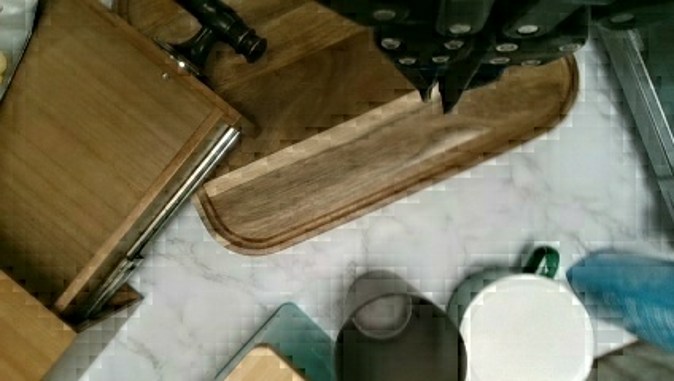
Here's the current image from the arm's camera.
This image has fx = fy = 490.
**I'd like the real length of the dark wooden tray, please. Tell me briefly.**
My estimate is 39.7 centimetres.

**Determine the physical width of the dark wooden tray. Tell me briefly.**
9.1 centimetres wide.

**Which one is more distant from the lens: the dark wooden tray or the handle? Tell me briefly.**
Farther: the dark wooden tray

